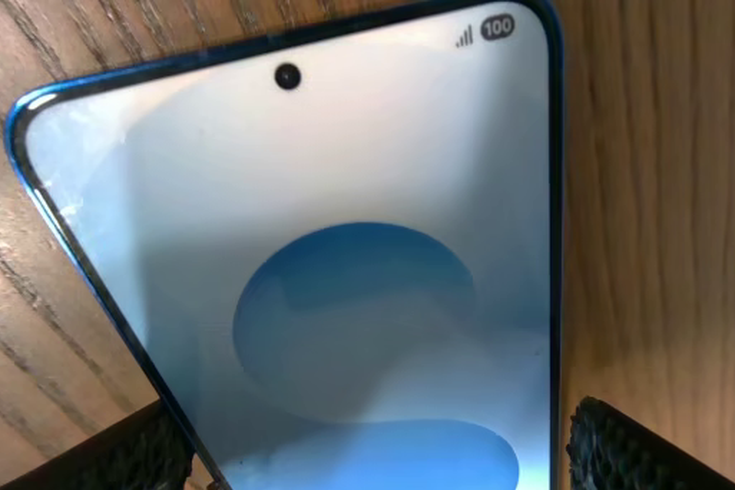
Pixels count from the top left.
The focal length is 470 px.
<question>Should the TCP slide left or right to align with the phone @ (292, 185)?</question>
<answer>Left.</answer>
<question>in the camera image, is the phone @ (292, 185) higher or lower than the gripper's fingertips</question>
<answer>Higher.</answer>
